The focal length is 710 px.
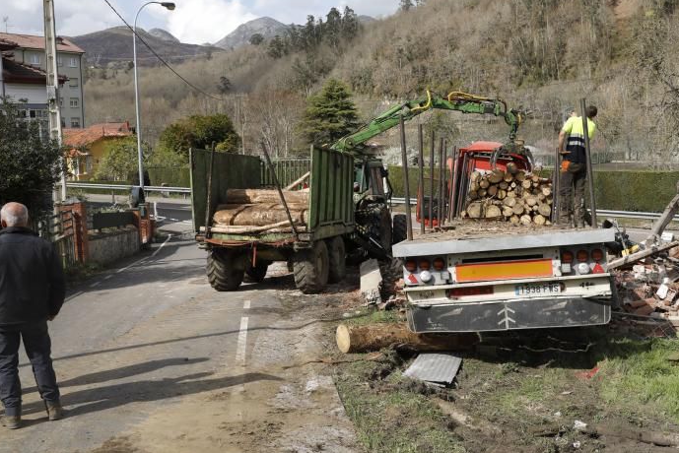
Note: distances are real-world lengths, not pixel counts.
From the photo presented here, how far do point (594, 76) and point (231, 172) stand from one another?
63.1 m

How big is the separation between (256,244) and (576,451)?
7.48 metres

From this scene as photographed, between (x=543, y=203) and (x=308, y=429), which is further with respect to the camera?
(x=543, y=203)

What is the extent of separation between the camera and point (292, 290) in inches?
489

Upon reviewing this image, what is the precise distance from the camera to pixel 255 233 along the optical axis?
11.5 metres

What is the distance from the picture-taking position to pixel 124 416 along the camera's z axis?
19.2ft

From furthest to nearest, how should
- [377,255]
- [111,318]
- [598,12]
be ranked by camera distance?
[598,12], [377,255], [111,318]

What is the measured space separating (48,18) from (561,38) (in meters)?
70.5

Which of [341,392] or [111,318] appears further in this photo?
[111,318]

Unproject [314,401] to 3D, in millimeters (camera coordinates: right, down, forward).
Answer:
(-207, 1495, 6151)

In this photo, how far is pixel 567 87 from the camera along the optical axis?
67082 millimetres

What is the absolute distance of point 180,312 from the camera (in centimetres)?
1057

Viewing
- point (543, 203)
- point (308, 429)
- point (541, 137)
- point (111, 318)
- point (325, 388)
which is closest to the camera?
point (308, 429)

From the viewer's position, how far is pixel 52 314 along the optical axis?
5.84 meters

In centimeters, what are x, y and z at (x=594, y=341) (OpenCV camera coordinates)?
(277, 125, 764)

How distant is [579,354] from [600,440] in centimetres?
238

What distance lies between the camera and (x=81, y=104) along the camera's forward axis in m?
78.0

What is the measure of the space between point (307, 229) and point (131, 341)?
11.3ft

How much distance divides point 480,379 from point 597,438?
1610 mm

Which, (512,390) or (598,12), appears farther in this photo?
(598,12)

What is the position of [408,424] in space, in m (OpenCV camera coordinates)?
(0.52, 1.48, 5.32)

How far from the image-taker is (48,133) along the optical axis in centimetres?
1518

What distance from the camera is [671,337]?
784 centimetres
